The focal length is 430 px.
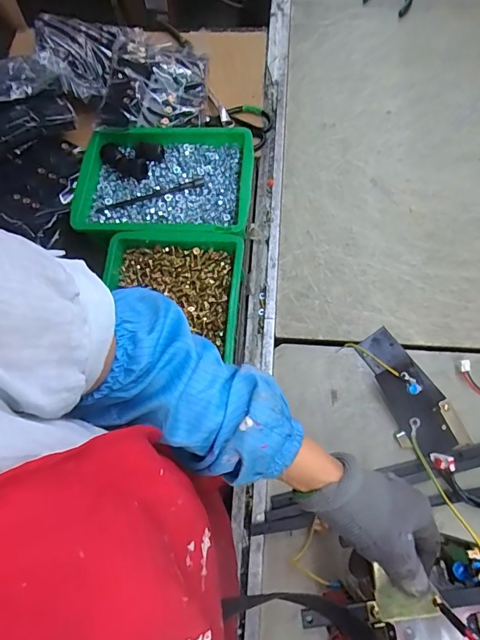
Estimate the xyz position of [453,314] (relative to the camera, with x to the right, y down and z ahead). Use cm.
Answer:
(29.6, -0.7, 57.6)

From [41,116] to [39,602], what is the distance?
25.31 inches

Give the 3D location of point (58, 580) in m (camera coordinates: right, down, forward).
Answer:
(-0.068, 0.097, 0.170)

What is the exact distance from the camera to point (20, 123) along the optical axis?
0.607 m

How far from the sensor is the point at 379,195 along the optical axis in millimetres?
655

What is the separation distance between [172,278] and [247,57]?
0.454 metres

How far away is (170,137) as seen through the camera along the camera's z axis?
2.052ft

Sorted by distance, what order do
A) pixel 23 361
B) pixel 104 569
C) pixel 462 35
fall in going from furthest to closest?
pixel 462 35 → pixel 23 361 → pixel 104 569

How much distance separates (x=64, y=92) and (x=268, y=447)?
616 mm

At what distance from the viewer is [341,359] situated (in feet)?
1.871

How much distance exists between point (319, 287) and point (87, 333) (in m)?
0.415

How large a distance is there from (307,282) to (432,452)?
0.884 ft

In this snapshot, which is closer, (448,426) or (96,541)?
(96,541)

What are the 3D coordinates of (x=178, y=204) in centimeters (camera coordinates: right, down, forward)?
(-8.9, -16.8, 61.1)

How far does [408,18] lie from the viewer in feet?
2.590

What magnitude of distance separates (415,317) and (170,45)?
0.597m

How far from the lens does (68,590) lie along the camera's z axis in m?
0.172

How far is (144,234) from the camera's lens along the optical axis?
0.573m

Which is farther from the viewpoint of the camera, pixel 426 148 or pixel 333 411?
pixel 426 148

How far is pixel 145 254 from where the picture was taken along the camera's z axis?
57.4cm

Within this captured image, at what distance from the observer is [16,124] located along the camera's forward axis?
1.988 feet

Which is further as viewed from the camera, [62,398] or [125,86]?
[125,86]

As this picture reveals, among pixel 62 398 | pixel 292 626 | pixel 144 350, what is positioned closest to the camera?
pixel 62 398
